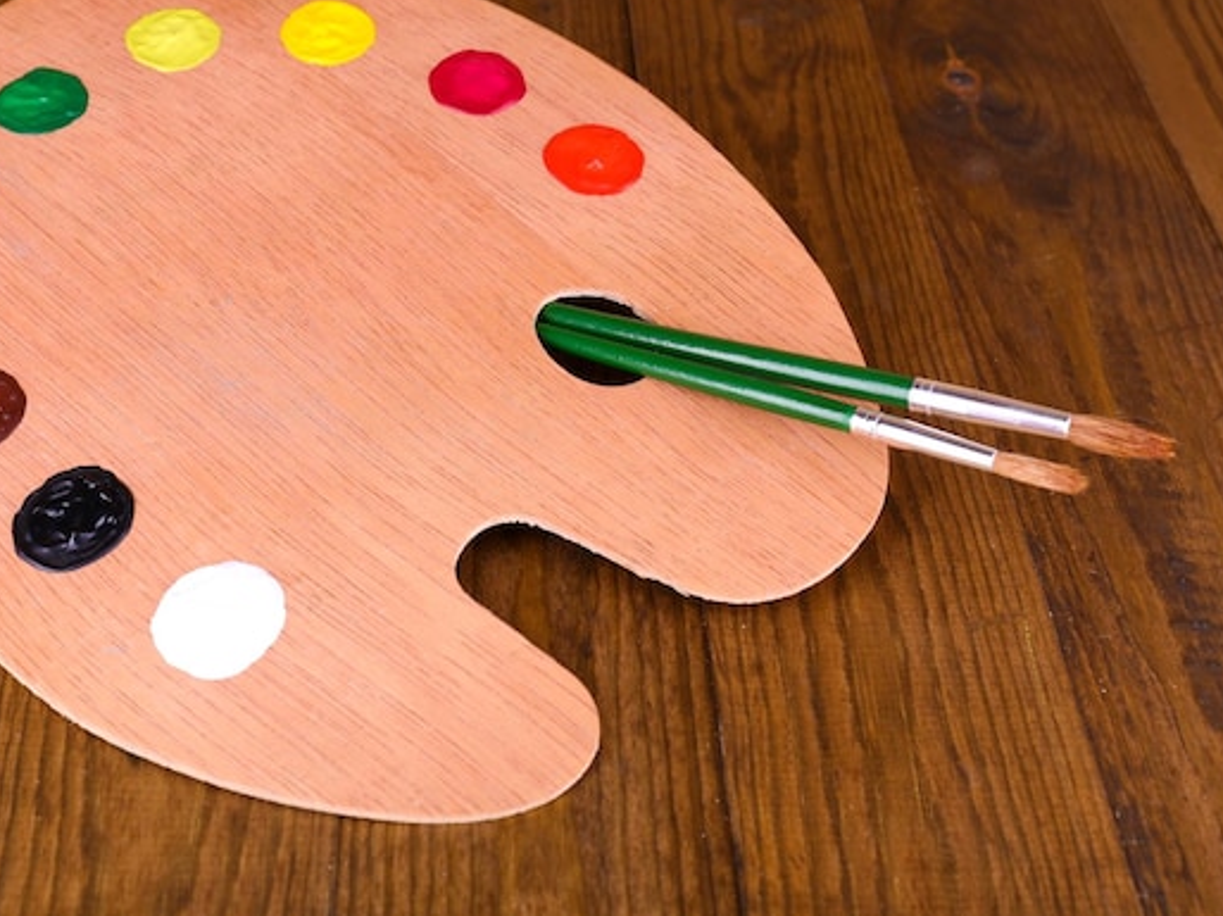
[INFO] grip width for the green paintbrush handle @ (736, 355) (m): 0.007
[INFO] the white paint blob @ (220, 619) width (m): 0.031
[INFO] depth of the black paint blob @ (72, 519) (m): 0.594
